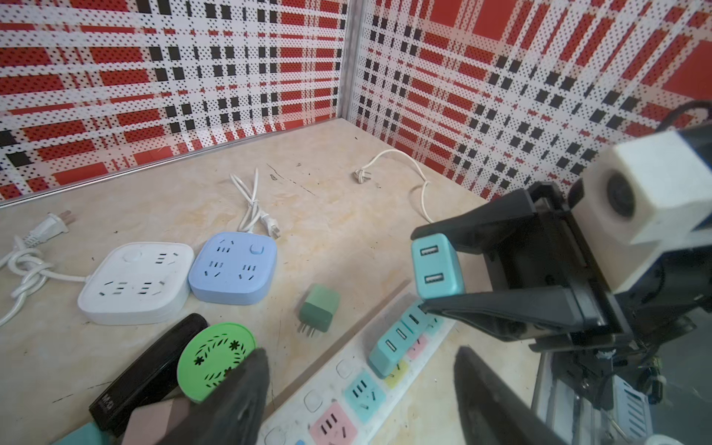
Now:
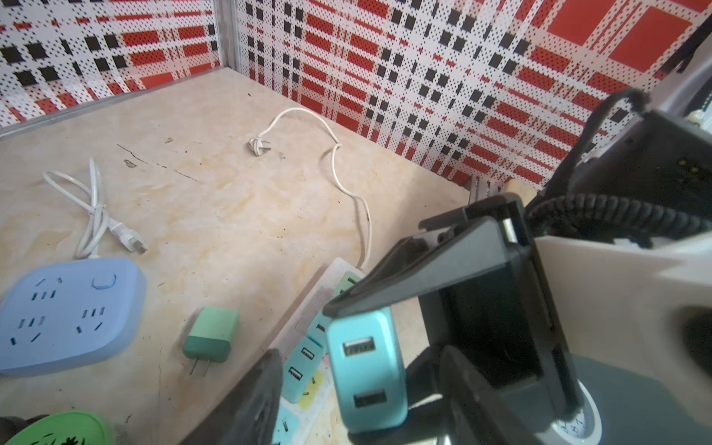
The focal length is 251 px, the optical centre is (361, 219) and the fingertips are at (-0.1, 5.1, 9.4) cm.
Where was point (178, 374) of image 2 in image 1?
[292, 331]
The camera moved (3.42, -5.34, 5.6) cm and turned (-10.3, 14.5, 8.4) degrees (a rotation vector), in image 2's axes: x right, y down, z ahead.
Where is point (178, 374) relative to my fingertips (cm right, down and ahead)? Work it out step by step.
In image 1: (292, 331)
Lens distortion: small
Without the rotation = (292, 331) rotated by (10.3, -14.5, -8.4) degrees = (240, 302)
Parallax in y = 302 - 374 = -72 px
Pixels from centre = 302 - 219 = 83 px
Depth = (focal length * move down - pixels from centre * move ahead) / parallax = (251 * (-5.34) - 83 * 5.6) / (-72) = (-1340.34 - 464.8) / (-72) = -1805.14 / (-72) = 25.1 cm
Right of the camera: about -18.4 cm
Down from the camera: about 14.6 cm
Offset = (right, down, depth) - fingertips = (-18.4, 14.6, 25.1) - (-0.1, 5.1, 9.4) = (-18.3, 9.5, 15.7) cm
Between the fingers? no
